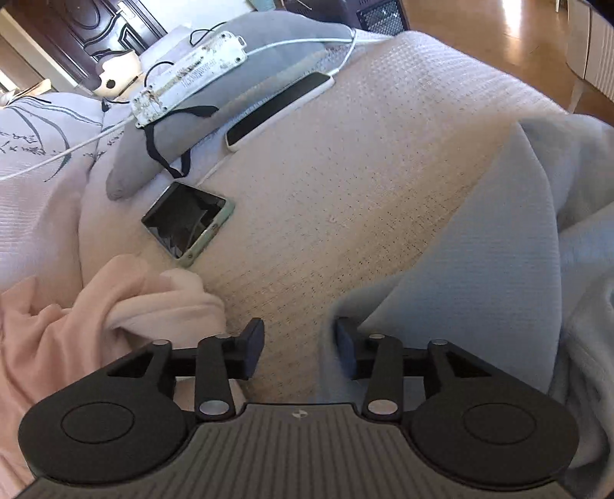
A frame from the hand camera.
Estimate the true distance between pixel column 358, row 304 and pixel column 348, row 164. Report lengths in inches. Answer in JSON.
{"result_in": 4.6}
How far does pixel column 269, row 57 lie from the point of view of this shot? Report lengths in inches. Answer in JSON.
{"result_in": 11.7}
Need depth of pixel column 114, row 138 from the camera. Report lengths in inches. Answer in JSON.
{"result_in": 22.7}
What is the distance between the camera and pixel column 114, row 296? Report lengths in inches. Answer in JSON.
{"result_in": 4.8}
